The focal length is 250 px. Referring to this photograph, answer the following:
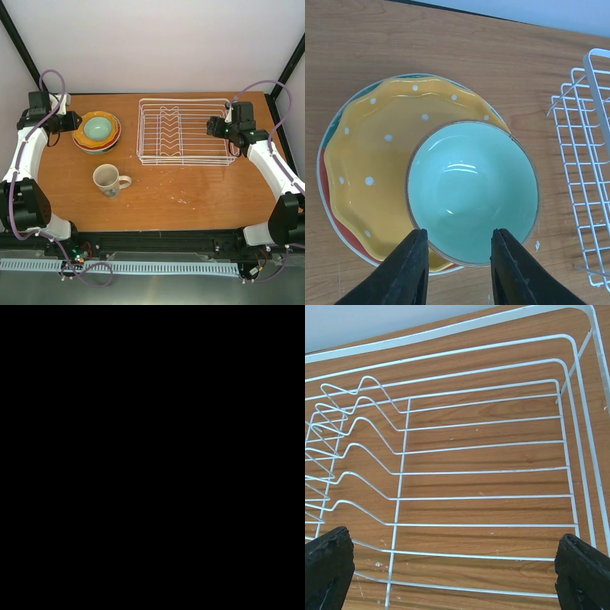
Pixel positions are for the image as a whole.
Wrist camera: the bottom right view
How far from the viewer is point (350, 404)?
403mm

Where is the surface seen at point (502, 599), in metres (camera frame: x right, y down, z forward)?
(0.046, 0.144, 0.252)

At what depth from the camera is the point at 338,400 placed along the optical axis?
16.32 inches

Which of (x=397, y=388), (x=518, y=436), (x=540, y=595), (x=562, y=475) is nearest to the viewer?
(x=540, y=595)

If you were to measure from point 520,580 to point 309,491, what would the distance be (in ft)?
1.026

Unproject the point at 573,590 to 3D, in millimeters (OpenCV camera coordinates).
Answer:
(39, 44, 83)

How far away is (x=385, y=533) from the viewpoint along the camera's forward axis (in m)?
0.310

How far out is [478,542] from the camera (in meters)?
0.277

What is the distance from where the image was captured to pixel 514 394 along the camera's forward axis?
33.1cm

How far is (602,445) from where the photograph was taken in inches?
11.00

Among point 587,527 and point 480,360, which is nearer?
point 587,527

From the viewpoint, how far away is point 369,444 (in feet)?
1.194

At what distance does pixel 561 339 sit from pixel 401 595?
385mm

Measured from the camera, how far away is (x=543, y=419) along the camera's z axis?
30.8 cm

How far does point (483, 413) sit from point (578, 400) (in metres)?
0.117

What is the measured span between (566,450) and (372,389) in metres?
0.305

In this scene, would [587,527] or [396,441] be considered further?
[396,441]
